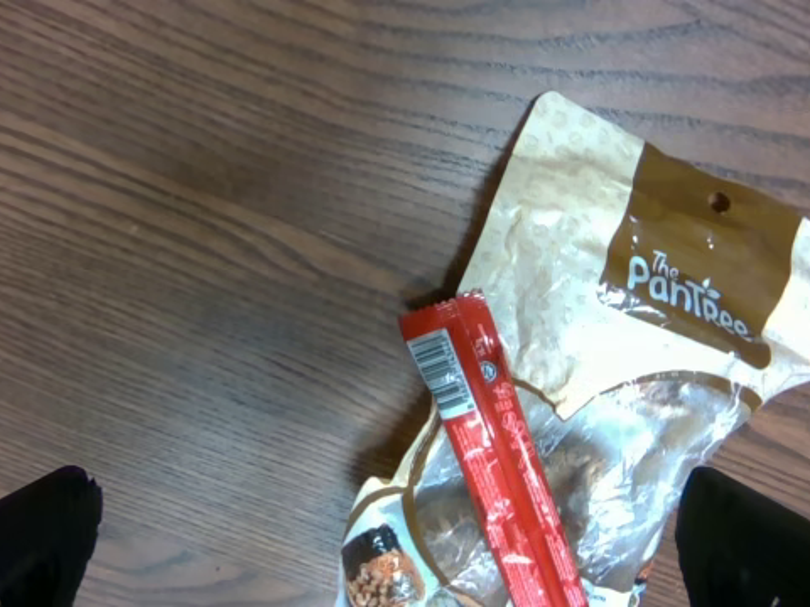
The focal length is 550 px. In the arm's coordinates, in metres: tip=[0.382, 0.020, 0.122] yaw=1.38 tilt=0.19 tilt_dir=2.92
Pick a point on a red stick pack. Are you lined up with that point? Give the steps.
Red stick pack: at (449, 331)
Spot straight below the gripper: (375, 306)
Error right in the picture ≈ 0.027 m
Error up in the picture ≈ -0.004 m
Picture right, in the arm's axes = (cos(yaw), sin(yaw)) = (cos(1.38), sin(1.38)) = (0.190, 0.982)
Picture up, in the arm's axes = (-sin(yaw), cos(yaw)) = (-0.982, 0.190)
Move = error right × picture right + error up × picture up = 0.027 × (0.190, 0.982) + (-0.004) × (-0.982, 0.190) = (0.009, 0.026) m
New position = tip + move = (0.382, 0.020) + (0.009, 0.026) = (0.391, 0.046) m
Distance to move = √(0.009² + 0.026²) = 0.028 m
Lined up (within 0.02 m)? 0.028 ≥ 0.02, so no
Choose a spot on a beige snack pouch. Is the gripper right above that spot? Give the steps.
Beige snack pouch: at (674, 294)
Spot straight below the gripper: (375, 306)
Error right in the picture ≈ 0.105 m
Error up in the picture ≈ 0.012 m
Picture right, in the arm's axes = (cos(yaw), sin(yaw)) = (cos(1.38), sin(1.38)) = (0.190, 0.982)
Picture up, in the arm's axes = (-sin(yaw), cos(yaw)) = (-0.982, 0.190)
Move = error right × picture right + error up × picture up = 0.105 × (0.190, 0.982) + 0.012 × (-0.982, 0.190) = (0.008, 0.105) m
New position = tip + move = (0.382, 0.020) + (0.008, 0.105) = (0.390, 0.125) m
Distance to move = √(0.008² + 0.105²) = 0.105 m
Lined up (within 0.02 m)? 0.105 ≥ 0.02, so no
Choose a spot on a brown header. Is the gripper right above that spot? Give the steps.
Brown header: at (701, 247)
Spot straight below the gripper: (375, 306)
Error right in the picture ≈ 0.116 m
Error up in the picture ≈ 0.028 m
Picture right, in the arm's axes = (cos(yaw), sin(yaw)) = (cos(1.38), sin(1.38)) = (0.190, 0.982)
Picture up, in the arm's axes = (-sin(yaw), cos(yaw)) = (-0.982, 0.190)
Move = error right × picture right + error up × picture up = 0.116 × (0.190, 0.982) + 0.028 × (-0.982, 0.190) = (-0.005, 0.119) m
New position = tip + move = (0.382, 0.020) + (-0.005, 0.119) = (0.377, 0.139) m
Distance to move = √((-0.005)² + 0.119²) = 0.119 m
Lined up (within 0.02 m)? 0.119 ≥ 0.02, so no
